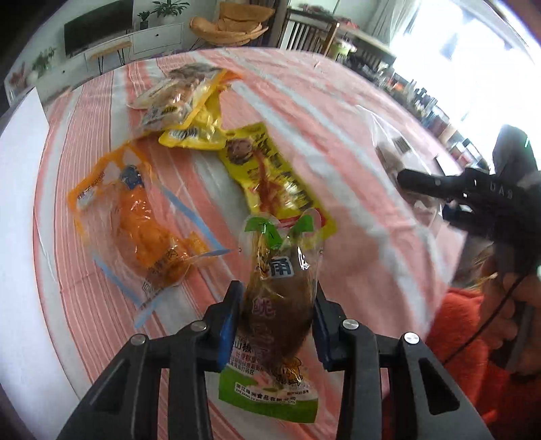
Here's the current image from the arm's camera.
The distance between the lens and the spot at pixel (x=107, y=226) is 0.139 m.
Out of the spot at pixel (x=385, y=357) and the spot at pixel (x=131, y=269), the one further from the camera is the spot at pixel (x=131, y=269).
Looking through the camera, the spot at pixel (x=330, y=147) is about 0.253 m away.
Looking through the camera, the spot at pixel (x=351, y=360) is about 0.060 m away.
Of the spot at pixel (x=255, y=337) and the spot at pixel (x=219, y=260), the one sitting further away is the spot at pixel (x=219, y=260).
